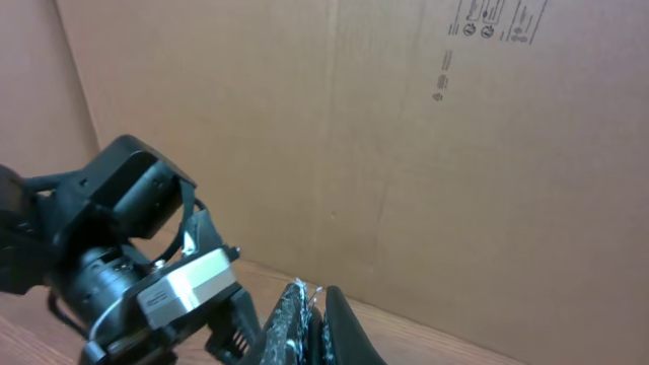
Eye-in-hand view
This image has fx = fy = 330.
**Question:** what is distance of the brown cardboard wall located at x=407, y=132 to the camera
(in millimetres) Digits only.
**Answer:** 565

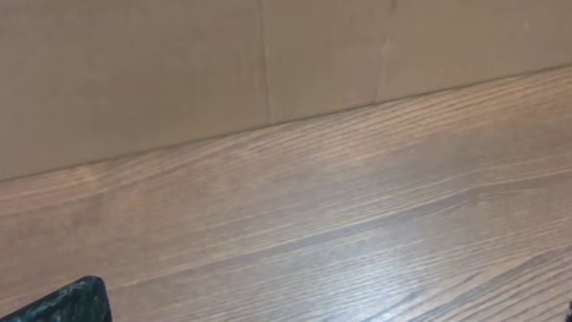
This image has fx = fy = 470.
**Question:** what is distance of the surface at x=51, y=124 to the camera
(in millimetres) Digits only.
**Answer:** 554

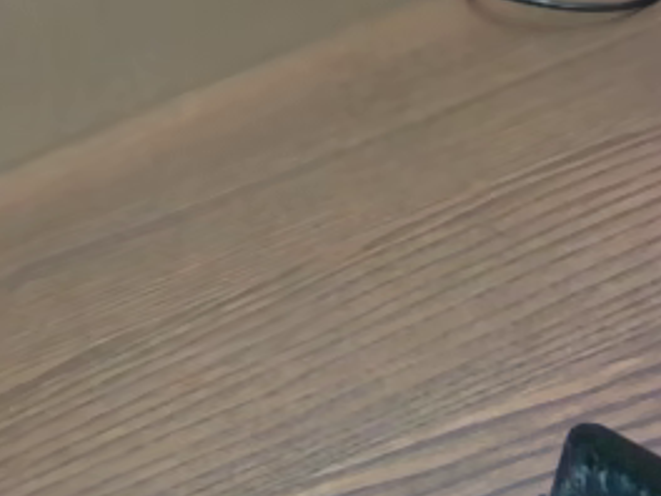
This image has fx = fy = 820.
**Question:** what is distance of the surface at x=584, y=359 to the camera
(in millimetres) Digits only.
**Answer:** 322

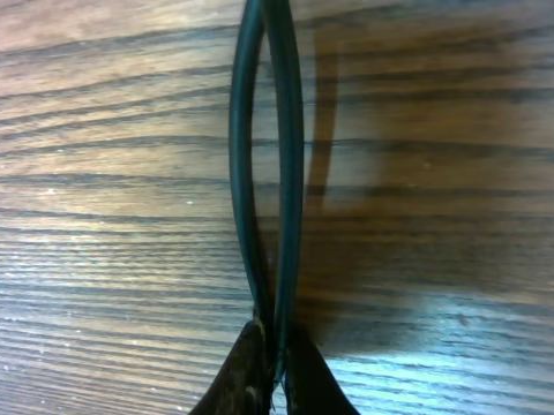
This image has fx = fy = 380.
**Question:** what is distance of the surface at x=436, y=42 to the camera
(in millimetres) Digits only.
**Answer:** 65

